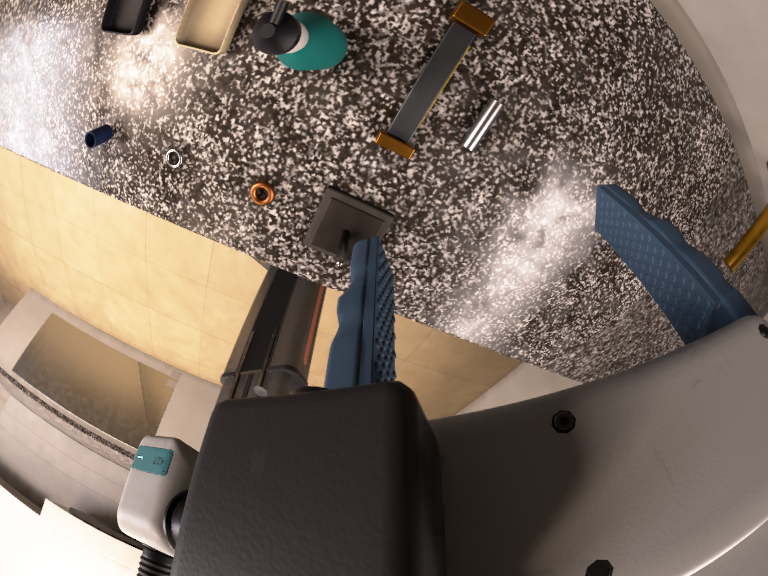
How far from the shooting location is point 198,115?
32.9cm

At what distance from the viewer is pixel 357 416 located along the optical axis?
34 mm

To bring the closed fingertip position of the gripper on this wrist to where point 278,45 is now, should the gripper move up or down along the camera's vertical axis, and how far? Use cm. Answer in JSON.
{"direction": "up", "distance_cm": 14.0}

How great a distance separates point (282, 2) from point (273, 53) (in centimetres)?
3.7

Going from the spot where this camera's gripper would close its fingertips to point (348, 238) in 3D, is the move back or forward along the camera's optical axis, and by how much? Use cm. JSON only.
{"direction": "forward", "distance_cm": 27.8}

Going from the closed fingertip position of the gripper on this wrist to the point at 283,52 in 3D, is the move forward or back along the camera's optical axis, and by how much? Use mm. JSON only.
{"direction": "forward", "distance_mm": 25}

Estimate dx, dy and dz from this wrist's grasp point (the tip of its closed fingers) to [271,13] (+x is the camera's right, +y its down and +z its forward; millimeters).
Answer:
(-73, -161, 4)

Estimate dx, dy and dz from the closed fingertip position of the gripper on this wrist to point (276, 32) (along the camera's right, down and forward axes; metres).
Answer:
(-0.067, -0.141, 0.006)

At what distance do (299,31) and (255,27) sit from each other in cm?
3.0

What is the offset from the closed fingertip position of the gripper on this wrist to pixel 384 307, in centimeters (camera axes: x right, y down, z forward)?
(-0.2, 2.1, -2.9)

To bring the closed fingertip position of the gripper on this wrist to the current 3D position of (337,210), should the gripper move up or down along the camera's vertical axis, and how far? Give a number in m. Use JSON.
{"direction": "up", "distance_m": 0.088}

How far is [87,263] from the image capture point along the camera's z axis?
1.566 m

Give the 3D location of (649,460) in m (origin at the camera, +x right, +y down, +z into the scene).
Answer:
(0.041, 0.027, 0.032)

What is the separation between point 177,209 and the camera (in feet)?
1.365

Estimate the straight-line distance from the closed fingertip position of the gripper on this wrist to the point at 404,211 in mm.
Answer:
306

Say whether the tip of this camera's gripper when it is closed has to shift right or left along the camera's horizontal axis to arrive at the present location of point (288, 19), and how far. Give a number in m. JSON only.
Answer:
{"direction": "left", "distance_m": 0.062}

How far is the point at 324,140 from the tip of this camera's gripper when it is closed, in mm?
294

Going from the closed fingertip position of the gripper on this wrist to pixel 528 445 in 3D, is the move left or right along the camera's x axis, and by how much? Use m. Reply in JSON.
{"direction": "right", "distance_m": 0.021}

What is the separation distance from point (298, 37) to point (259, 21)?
0.029m

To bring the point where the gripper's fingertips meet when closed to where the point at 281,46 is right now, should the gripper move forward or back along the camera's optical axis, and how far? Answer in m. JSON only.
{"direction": "forward", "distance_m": 0.019}
